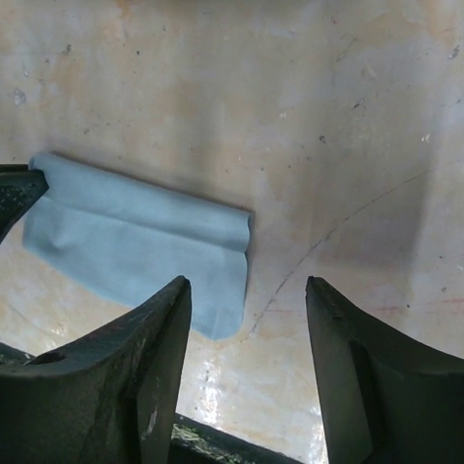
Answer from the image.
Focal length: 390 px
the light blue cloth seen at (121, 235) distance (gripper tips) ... 8 cm.
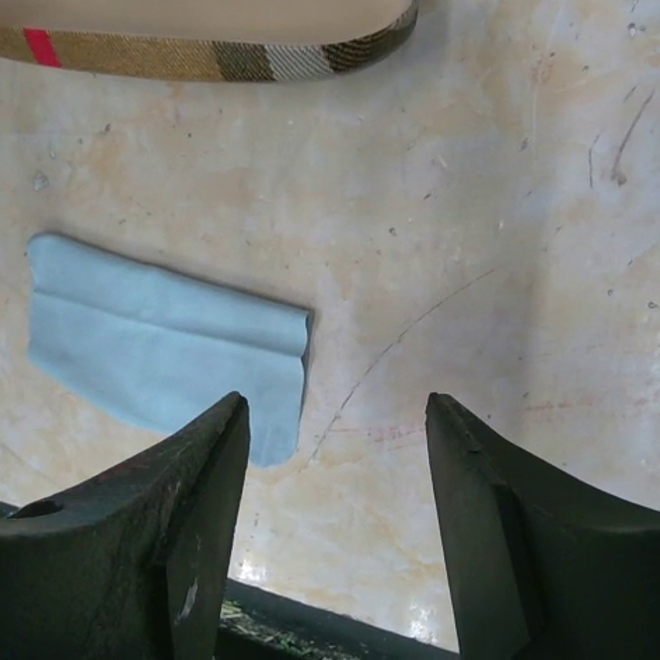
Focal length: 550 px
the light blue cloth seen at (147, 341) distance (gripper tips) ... 12 cm.
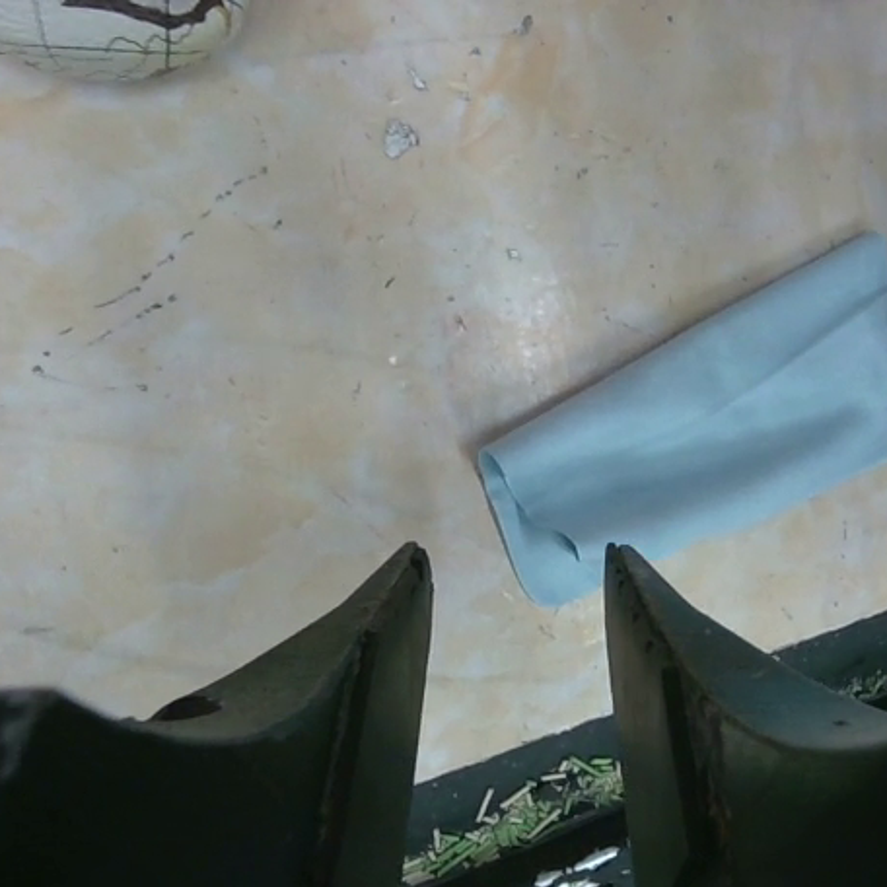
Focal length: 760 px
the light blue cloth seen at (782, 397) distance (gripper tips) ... 12 cm.
